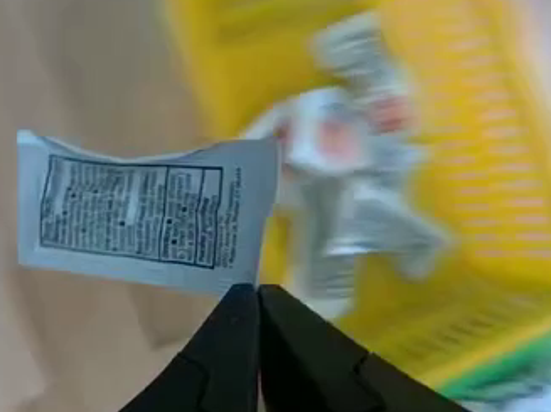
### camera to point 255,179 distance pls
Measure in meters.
Roughly 0.126 meters from the viewpoint.

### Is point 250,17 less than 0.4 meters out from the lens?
yes

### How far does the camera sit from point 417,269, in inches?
It's 9.4 inches away.

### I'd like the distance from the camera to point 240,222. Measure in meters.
Maybe 0.126 meters.

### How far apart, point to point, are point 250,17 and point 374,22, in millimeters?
roughly 61 millimeters

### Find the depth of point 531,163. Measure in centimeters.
Approximately 21.4 centimeters.

